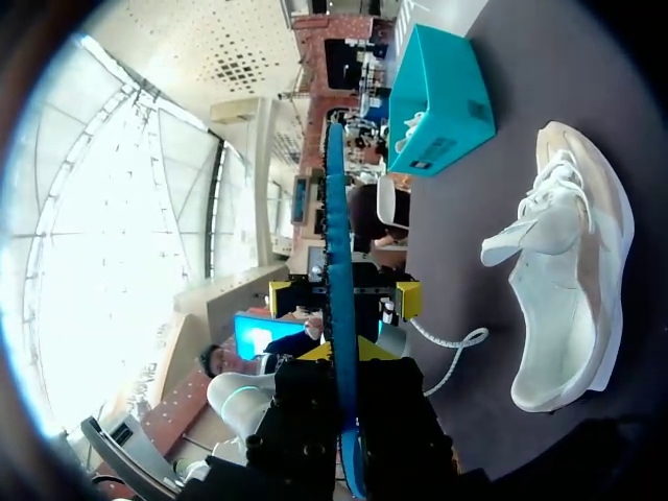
| the spot at column 168, row 172 z-depth | 15.3 ft |
| distance from camera to the spot at column 161, row 286 | 15.4 ft |
| viewer distance to the spot at column 426, row 277 | 2.2 ft |
| the spot at column 234, row 112 distance from viewpoint | 17.7 ft |
